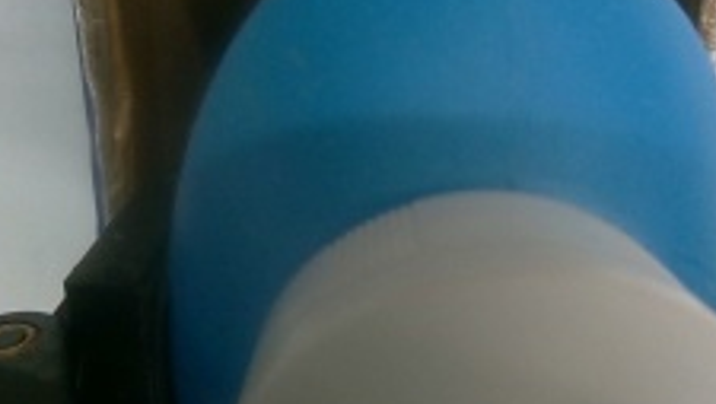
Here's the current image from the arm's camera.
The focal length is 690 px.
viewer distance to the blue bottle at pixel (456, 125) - 7.9 centimeters
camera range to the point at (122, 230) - 9.9 centimeters
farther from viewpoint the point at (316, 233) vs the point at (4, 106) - The point at (4, 106)
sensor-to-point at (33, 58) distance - 27.6 centimeters
